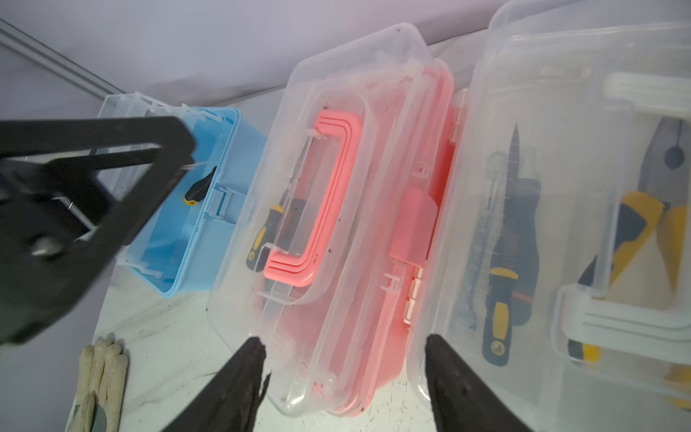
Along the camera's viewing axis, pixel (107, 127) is 11.0 centimetres out.
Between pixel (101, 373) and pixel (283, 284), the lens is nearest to pixel (283, 284).
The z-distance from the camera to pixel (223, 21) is 35.8 centimetres.
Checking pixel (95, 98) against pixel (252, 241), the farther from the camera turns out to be pixel (95, 98).
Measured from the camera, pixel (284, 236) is 19.0 centimetres away.
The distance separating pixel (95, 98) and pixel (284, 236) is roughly 63.6 centimetres.
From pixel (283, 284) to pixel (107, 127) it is 12.9 centimetres.
